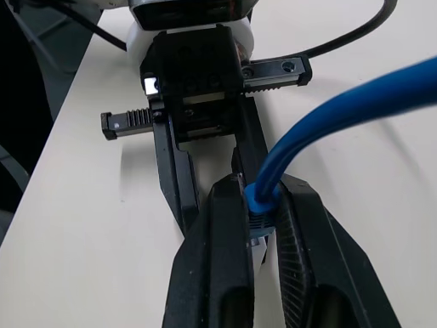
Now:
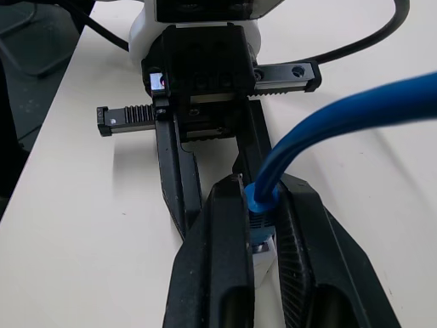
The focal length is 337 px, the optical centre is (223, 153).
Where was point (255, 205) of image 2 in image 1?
on the gripper
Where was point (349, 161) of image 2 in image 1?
[353, 148]
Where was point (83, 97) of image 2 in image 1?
[94, 101]
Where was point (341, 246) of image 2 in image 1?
on the gripper
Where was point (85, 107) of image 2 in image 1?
[95, 111]
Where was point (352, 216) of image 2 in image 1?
[353, 206]
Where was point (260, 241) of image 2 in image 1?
on the gripper
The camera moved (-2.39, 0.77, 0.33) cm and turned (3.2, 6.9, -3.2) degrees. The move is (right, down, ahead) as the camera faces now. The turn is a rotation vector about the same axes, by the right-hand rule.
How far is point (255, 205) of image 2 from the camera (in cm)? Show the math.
Same point in image 1: it moves with the camera, so can't triangulate
Depth ≈ 8.4 cm
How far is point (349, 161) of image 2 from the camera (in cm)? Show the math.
Same point in image 1: (353, 148)
Lens distortion: small
Without the rotation = (353, 148) rotated by (-3.2, -6.9, 3.2) degrees = (308, 173)
Shift in x = 308 − 349 = -41 px
Pixels from centre = 308 − 223 = 85 px
Depth = (focal length × move right − pixels from centre × move ahead) / shift = (337 × (-2.39) − 85 × 0.33) / (-41) = (-805.43 − 28.05) / (-41) = -833.48 / (-41) = 20.3 cm
